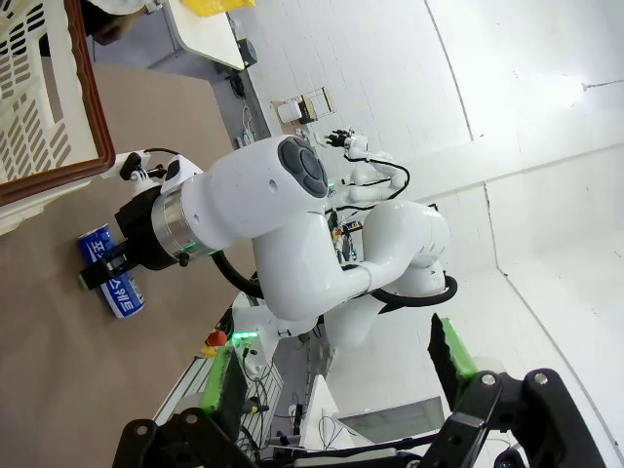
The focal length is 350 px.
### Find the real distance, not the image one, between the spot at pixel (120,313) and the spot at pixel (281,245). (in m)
approximately 0.271 m

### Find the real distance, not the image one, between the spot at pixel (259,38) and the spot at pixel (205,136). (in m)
approximately 3.686 m

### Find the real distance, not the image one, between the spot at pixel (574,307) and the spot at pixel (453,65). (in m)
approximately 3.114 m

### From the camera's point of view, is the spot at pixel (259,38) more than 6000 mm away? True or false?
false

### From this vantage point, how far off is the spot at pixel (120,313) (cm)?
approximately 44.9 cm

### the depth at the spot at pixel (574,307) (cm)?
approximately 318.8 cm

